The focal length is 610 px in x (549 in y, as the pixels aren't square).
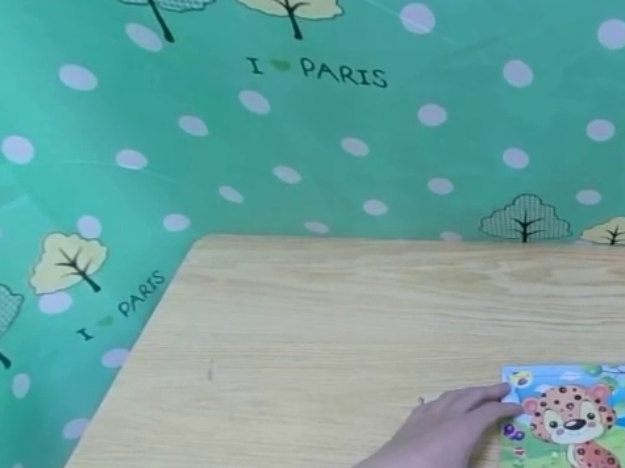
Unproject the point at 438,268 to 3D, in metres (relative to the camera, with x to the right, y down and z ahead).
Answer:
(0.138, 0.043, 0.704)

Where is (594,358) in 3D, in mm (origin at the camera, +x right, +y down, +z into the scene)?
(267, 136, 555)

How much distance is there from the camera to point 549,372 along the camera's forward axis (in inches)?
21.96

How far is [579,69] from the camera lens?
1.592ft

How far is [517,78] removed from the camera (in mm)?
513

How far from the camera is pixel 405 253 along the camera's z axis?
0.737 meters

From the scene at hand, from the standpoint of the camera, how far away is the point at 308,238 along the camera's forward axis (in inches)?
30.80

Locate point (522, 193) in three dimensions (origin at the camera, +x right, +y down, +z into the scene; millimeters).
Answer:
(211, -50, 619)

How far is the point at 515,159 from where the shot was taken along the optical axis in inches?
22.90

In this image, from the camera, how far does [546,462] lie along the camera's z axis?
1.621 ft

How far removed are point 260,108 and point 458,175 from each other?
0.193 m

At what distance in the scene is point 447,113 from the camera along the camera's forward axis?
0.561 meters

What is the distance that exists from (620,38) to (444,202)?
0.272 metres

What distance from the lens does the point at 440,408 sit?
515mm
